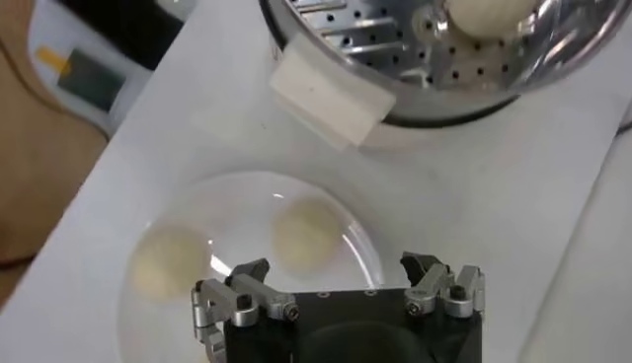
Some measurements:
Question: How far does the camera sit from the spot at x=468, y=29?
Answer: Roughly 28.4 centimeters.

Question: Quick one: the spot at x=367, y=145 or the spot at x=353, y=40, which is farther out from the camera?
Answer: The spot at x=367, y=145.

Question: Which of these is closer to the viewer: the spot at x=513, y=191 or the spot at x=178, y=246?
Answer: The spot at x=178, y=246.

Question: Which one is closer to the lens, the spot at x=195, y=115 or the spot at x=242, y=284, in this image?
Answer: The spot at x=242, y=284.

